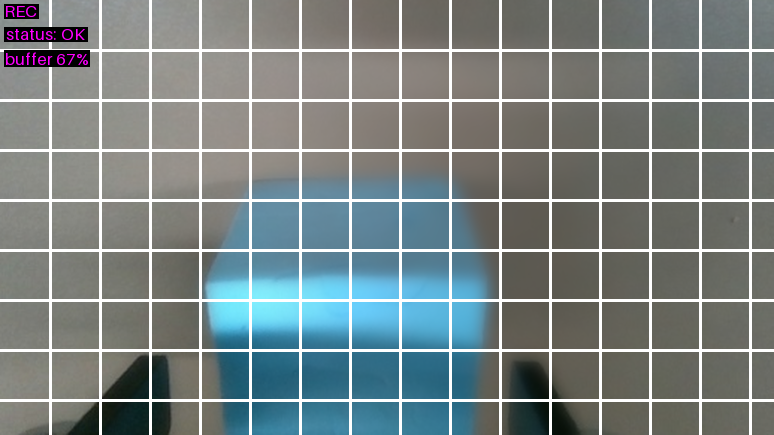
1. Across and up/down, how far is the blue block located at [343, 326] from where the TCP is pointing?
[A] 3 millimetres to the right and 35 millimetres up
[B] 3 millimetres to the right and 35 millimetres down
[A] 3 millimetres to the right and 35 millimetres up
